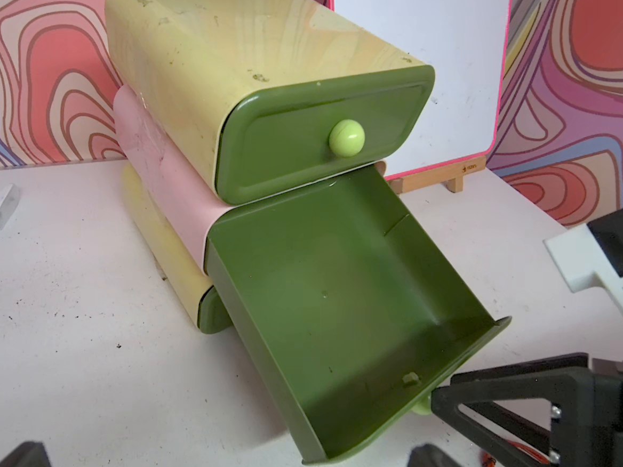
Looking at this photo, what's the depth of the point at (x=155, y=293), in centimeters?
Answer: Around 34.9 centimeters.
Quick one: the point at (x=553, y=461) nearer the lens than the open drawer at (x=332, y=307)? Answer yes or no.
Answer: Yes.
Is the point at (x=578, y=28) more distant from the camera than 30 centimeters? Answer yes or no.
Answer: Yes.
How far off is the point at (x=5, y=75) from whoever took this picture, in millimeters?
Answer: Around 386 millimeters.
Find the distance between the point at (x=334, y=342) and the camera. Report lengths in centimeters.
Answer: Around 30.4 centimeters.
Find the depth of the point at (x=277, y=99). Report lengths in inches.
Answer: Around 8.2 inches.
